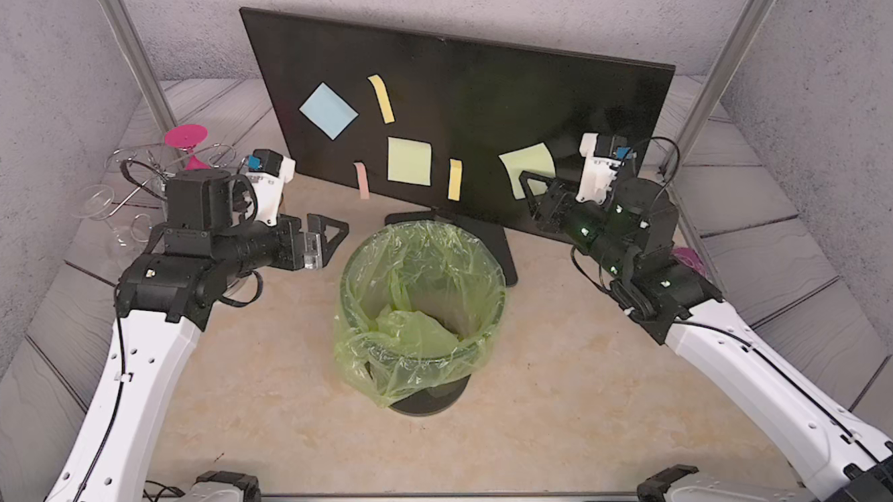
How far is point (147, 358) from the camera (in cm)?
43.7
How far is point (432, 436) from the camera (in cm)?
83.8
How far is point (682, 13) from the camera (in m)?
0.972
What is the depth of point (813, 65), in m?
0.829
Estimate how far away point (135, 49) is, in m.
0.991
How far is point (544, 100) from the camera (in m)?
0.893
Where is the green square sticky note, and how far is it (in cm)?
(409, 161), 82.9 cm
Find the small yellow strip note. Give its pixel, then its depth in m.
(456, 165), 0.822 m
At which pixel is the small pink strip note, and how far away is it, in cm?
(363, 183), 93.1 cm
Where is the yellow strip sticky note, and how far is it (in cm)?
(387, 112), 77.2 cm
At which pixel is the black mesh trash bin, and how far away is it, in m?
(420, 301), 0.884 m
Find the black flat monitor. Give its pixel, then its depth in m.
(446, 123), 0.980 m
